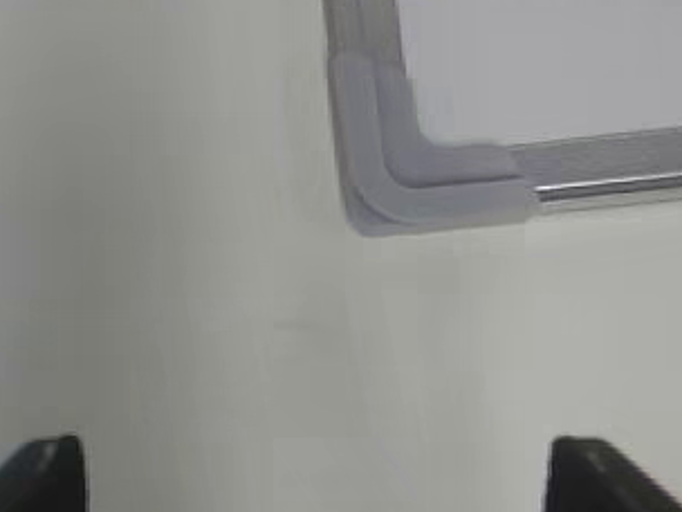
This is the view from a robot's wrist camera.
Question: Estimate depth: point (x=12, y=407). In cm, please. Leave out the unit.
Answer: 29

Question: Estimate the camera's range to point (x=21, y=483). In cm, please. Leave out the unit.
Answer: 10

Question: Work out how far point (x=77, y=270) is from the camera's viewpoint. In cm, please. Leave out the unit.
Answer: 29

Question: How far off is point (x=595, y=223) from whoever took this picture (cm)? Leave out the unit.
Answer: 30

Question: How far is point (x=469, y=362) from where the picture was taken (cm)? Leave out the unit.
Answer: 29

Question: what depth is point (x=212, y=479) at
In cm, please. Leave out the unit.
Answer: 29

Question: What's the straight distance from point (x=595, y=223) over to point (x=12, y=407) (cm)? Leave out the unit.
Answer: 16

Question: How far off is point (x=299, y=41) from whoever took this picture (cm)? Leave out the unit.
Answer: 30

